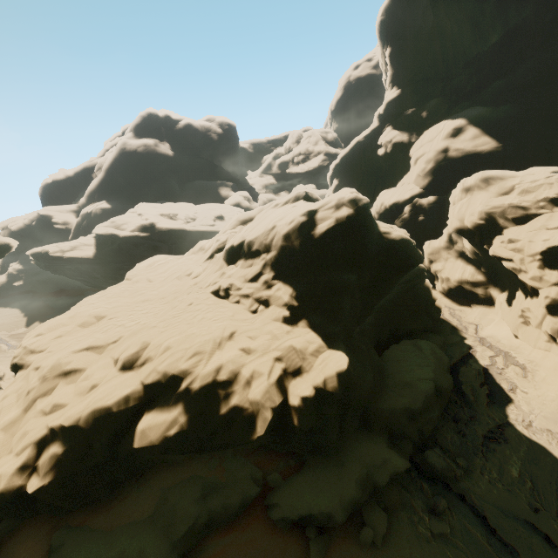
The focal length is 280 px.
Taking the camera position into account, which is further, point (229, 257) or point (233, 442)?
point (229, 257)

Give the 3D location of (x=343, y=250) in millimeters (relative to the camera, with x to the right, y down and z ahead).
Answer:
(2884, -1275, 12555)

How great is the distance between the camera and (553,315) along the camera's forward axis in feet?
51.6

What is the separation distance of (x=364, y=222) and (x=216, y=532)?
12.9m

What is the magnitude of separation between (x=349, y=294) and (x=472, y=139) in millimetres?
28481

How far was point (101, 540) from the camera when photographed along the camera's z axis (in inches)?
373

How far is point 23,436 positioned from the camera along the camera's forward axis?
10562 mm

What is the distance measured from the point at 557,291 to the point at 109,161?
89.9 metres

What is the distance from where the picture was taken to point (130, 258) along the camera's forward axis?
45.5 meters

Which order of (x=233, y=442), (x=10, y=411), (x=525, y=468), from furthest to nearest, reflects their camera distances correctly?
(x=10, y=411) > (x=525, y=468) > (x=233, y=442)

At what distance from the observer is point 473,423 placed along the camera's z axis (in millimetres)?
13070

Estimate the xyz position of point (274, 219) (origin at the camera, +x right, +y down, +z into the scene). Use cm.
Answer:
(-26, -324, 1516)

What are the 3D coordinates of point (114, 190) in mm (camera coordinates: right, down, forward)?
(-43959, -23670, 74625)

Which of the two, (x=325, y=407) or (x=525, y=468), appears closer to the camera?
(x=325, y=407)

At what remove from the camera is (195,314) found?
13.3m

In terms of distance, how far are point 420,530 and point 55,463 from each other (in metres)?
12.8

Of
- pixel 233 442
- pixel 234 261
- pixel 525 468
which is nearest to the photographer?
pixel 233 442

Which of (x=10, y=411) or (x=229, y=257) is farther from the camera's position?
(x=229, y=257)

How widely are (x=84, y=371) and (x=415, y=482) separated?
47.0ft

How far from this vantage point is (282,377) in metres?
10.3

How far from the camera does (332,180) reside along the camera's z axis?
48.5 metres

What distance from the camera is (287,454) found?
11.2m

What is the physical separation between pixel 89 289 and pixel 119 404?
62.3 metres
